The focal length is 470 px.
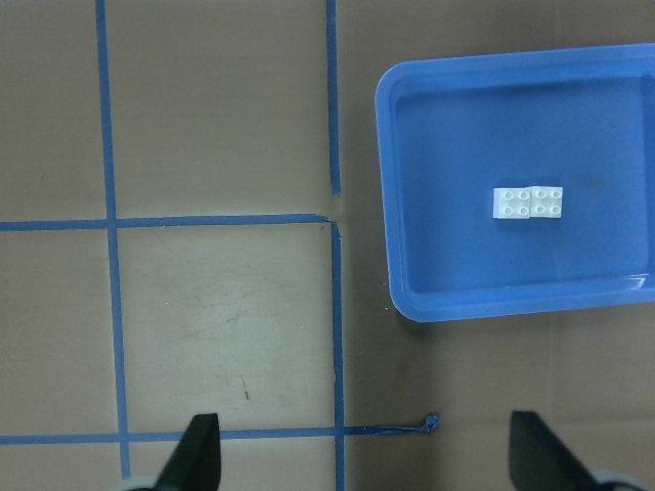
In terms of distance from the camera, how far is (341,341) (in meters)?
0.524

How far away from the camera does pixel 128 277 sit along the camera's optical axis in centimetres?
51.4

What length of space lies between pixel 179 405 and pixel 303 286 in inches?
7.51

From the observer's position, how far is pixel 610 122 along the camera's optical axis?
511mm

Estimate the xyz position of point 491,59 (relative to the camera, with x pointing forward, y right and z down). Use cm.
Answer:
(47.0, 16.0, -18.6)

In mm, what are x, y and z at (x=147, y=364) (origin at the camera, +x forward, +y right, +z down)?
(521, -200, 129)

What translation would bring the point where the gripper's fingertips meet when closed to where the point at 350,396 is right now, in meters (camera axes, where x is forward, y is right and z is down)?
(0.368, 0.010, 0.108)

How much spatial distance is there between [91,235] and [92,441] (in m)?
0.229

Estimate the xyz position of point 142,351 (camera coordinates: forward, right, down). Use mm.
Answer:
(520, -205, 114)

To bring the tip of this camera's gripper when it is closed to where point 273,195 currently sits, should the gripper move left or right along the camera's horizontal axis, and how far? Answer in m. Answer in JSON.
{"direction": "left", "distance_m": 0.073}

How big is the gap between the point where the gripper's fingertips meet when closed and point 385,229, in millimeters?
336

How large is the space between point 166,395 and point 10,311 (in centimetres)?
19.1

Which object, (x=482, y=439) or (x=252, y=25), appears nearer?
(x=252, y=25)

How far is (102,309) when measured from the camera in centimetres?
51.6

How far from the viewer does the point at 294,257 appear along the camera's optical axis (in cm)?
51.6

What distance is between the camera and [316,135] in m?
0.506

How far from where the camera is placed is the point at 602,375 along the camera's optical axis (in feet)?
1.745

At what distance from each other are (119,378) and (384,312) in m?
0.301

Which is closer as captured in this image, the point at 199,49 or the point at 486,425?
the point at 199,49

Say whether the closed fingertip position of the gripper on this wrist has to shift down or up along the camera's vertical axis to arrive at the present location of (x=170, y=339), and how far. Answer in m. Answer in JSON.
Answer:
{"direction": "down", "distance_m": 0.043}

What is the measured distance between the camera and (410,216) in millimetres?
513

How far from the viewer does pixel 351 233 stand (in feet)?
1.689

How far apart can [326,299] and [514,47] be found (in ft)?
1.100

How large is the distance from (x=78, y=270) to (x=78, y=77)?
0.671 feet
